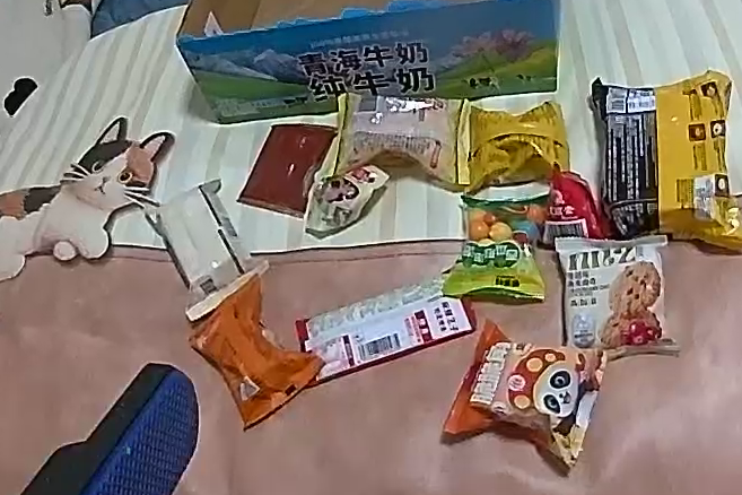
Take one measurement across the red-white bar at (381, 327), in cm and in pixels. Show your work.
True span ≈ 12.3 cm
Opposite edges: (310, 351), (461, 302)
Span in pixels = sqrt((461 - 310)^2 + (351 - 302)^2) = 159 px
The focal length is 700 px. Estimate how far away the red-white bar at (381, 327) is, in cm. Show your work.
Depth = focal length * true span / span in pixels = 700 * 12.3 / 159 = 54.2 cm
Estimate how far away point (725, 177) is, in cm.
50.4
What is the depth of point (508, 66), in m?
0.587
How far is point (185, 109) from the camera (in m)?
0.650
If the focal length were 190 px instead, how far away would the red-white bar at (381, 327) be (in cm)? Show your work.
Depth = focal length * true span / span in pixels = 190 * 12.3 / 159 = 14.7 cm
